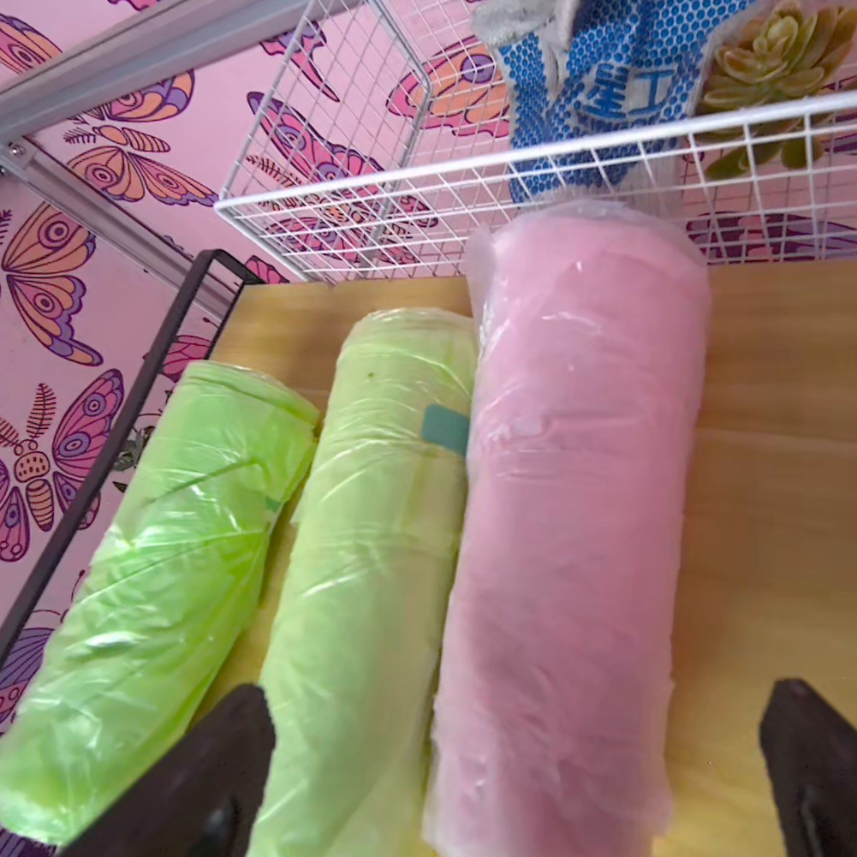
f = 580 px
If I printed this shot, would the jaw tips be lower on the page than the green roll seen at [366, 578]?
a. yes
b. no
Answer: a
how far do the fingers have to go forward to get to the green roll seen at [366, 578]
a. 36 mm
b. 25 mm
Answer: a
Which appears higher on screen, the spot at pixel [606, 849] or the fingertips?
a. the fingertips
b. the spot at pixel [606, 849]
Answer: a
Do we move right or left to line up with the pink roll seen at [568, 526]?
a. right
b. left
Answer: a
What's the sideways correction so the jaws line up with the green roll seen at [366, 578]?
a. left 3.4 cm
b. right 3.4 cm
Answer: a
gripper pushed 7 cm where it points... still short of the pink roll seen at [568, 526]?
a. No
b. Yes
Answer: a
